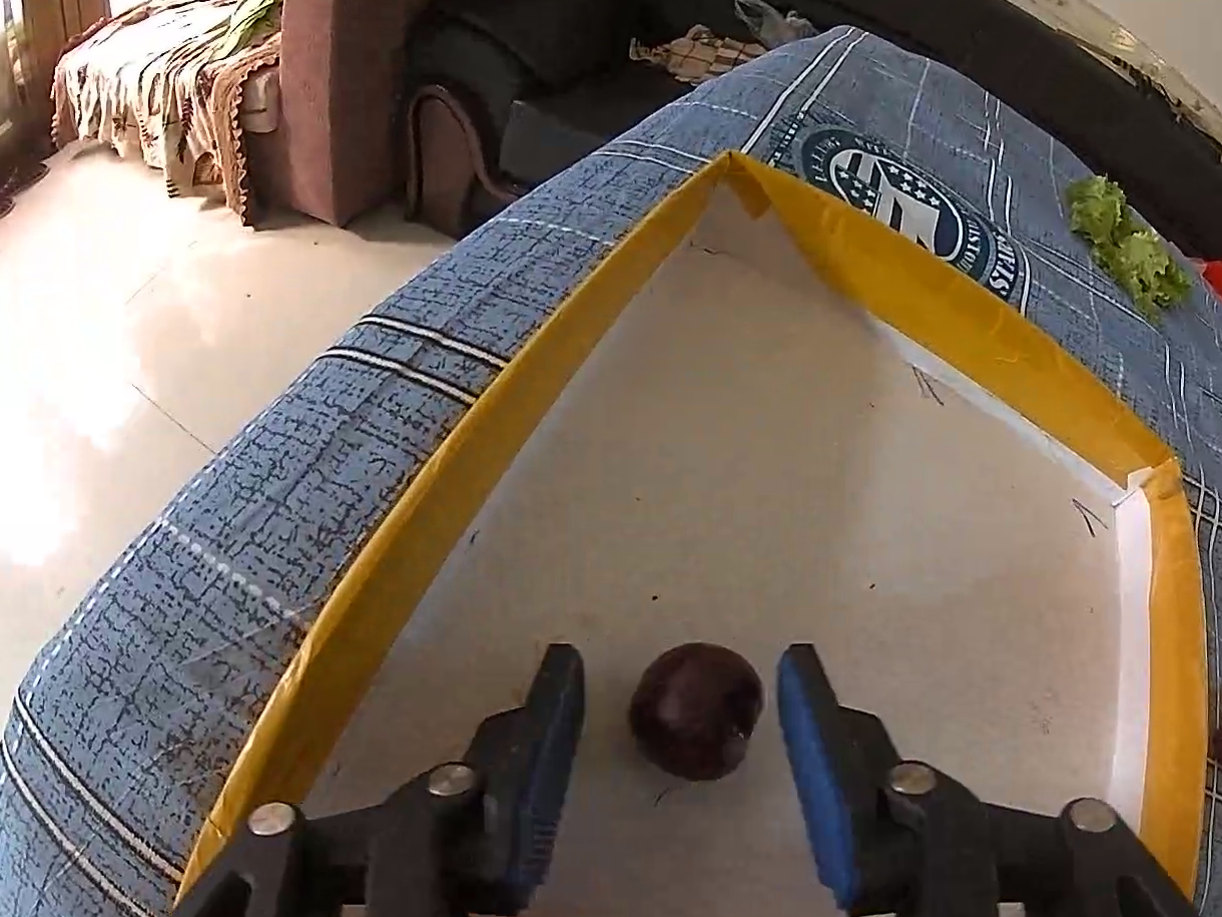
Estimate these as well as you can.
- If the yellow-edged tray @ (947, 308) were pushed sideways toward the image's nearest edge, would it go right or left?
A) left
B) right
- B) right
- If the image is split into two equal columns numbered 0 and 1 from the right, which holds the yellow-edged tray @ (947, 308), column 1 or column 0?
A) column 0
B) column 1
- A) column 0
